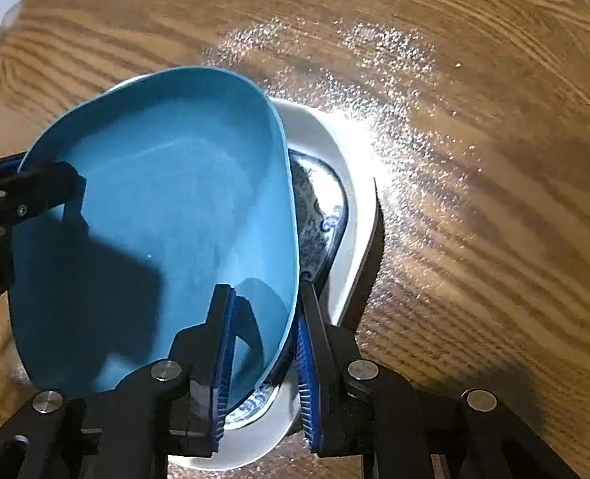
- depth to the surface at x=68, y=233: 14cm.
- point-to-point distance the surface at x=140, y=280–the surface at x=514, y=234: 15cm.
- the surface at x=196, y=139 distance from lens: 15cm.
